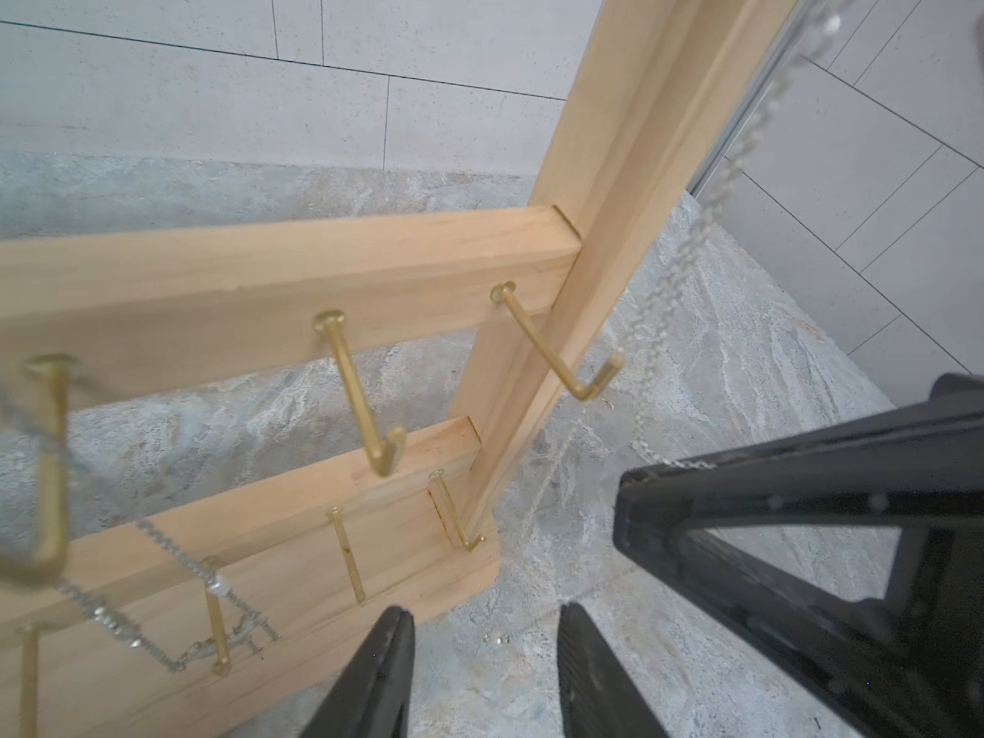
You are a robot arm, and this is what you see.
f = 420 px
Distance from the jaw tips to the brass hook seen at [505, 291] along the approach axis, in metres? 0.033
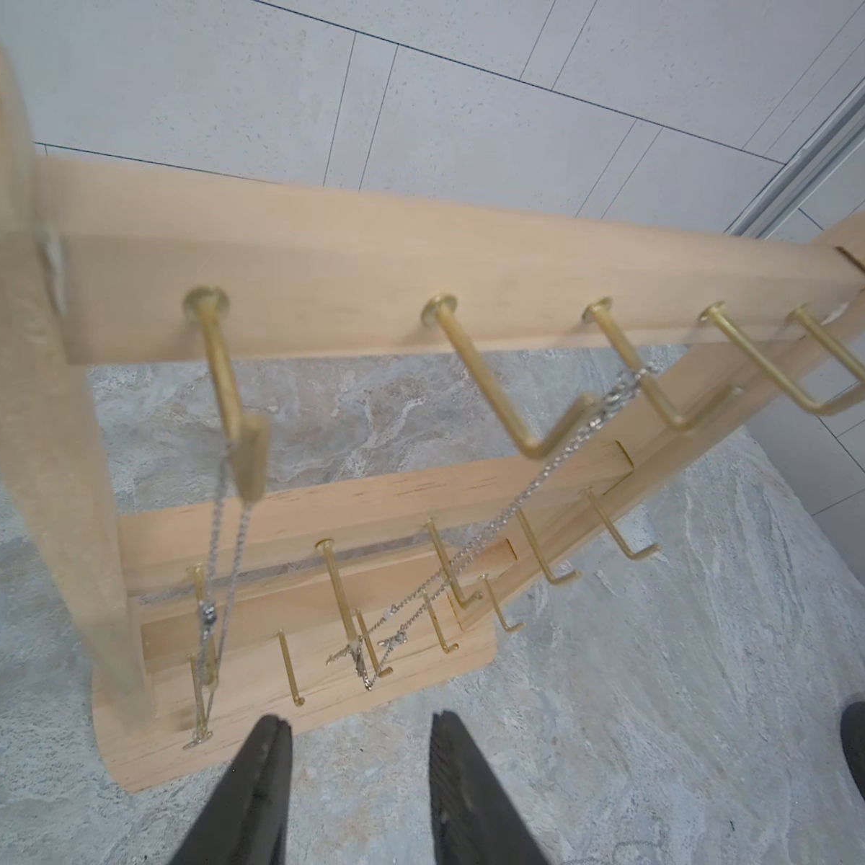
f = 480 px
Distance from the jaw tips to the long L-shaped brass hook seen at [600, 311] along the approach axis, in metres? 0.044
